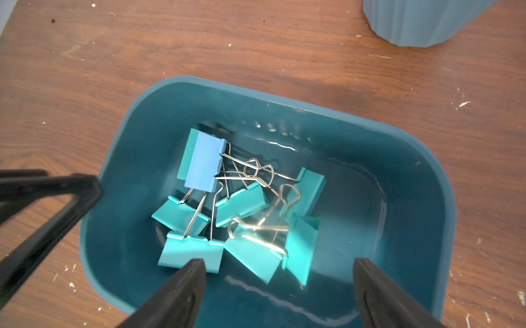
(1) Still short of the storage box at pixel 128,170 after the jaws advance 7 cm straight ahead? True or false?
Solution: true
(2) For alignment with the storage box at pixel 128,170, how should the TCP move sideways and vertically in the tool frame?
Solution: left: 13.3 cm, up: 0.8 cm
